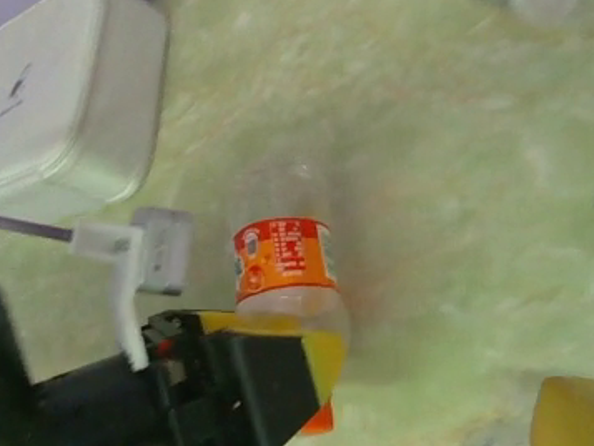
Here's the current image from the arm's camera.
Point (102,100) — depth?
about 22.2 inches
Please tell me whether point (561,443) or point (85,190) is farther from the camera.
point (85,190)
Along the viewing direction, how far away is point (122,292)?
about 12.1 inches
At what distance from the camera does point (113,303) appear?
about 12.3 inches
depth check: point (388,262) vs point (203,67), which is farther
point (203,67)
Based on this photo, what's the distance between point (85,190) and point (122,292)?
about 12.2 inches
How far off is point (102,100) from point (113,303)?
about 12.0 inches
